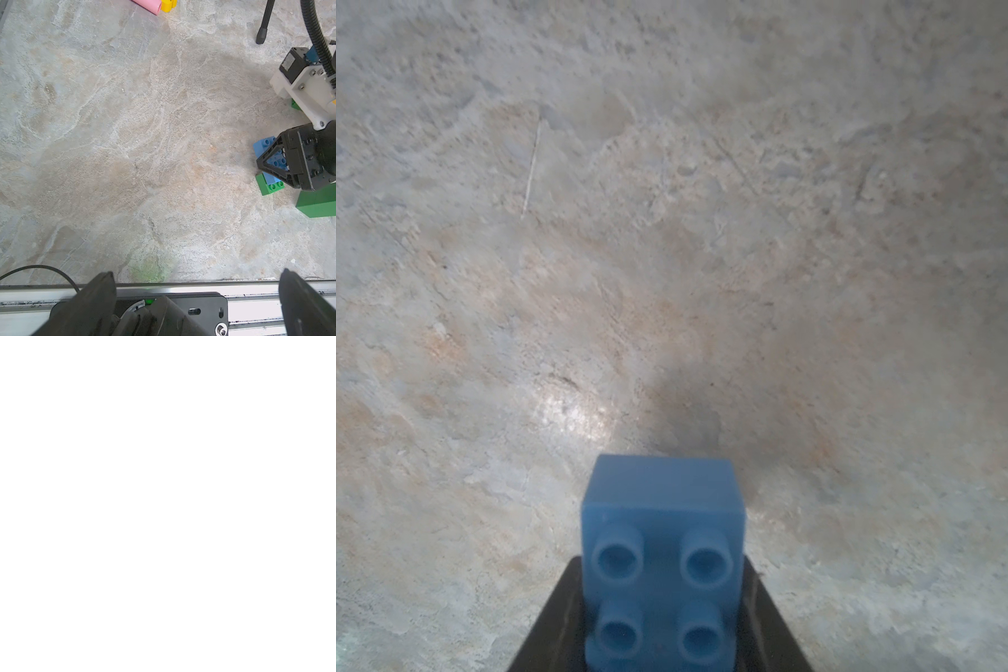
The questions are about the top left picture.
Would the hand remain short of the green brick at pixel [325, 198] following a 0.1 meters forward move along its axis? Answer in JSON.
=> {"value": true}
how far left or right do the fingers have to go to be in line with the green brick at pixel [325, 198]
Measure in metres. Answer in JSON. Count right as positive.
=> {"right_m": 0.181}
